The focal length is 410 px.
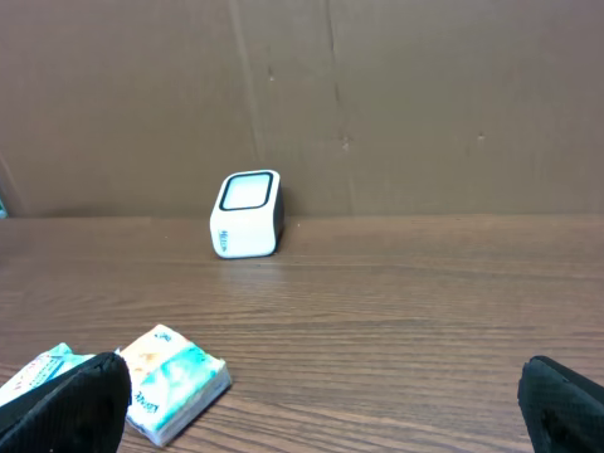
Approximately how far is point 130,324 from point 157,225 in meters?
0.308

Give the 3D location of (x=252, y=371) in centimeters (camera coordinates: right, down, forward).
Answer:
(-4.4, 13.1, 37.1)

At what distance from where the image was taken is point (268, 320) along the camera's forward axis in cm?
43.7

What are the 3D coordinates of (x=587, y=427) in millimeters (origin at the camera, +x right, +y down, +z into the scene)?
(50, 35, 68)

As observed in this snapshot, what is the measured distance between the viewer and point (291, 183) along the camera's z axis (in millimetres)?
678

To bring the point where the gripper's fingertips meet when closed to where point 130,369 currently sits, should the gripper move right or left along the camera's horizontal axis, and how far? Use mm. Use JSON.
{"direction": "left", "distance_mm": 153}

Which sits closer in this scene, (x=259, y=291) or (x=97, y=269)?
(x=259, y=291)

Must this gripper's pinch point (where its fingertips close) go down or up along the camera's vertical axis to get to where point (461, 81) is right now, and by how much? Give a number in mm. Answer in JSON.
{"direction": "up", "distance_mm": 227}

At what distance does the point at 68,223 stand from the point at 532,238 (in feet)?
2.742

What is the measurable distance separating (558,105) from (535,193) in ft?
0.399

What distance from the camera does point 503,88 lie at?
0.511 m

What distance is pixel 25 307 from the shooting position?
0.546 meters

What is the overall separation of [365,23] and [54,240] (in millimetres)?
644

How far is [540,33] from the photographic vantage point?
18.55 inches

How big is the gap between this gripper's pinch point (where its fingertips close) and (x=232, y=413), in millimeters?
270

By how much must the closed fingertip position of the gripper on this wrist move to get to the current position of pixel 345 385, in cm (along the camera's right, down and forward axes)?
(3.1, 9.7, 24.2)

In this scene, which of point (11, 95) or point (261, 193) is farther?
point (11, 95)

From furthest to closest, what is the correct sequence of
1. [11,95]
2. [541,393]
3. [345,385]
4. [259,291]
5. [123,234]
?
[11,95]
[123,234]
[259,291]
[345,385]
[541,393]

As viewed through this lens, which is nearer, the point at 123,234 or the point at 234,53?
the point at 234,53

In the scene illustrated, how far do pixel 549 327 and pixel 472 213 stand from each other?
0.266 metres

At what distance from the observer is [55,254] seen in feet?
2.292

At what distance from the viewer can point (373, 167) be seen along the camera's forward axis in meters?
0.619

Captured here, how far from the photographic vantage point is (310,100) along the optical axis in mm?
605

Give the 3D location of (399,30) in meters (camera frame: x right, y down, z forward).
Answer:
(0.128, -0.256, 0.524)

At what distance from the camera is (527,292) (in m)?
0.407

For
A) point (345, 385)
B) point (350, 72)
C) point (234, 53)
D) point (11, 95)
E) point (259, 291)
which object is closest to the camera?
point (345, 385)

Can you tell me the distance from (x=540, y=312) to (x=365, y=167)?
0.328 meters
